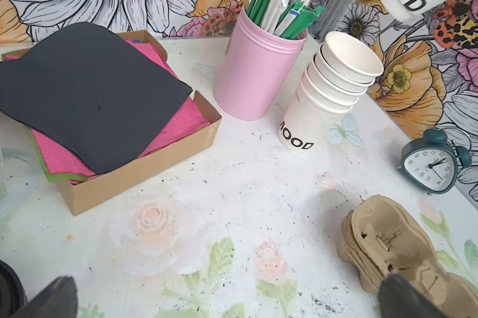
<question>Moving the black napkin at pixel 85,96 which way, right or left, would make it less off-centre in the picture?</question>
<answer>right</answer>
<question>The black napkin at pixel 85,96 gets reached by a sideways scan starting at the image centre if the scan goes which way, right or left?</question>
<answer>left</answer>
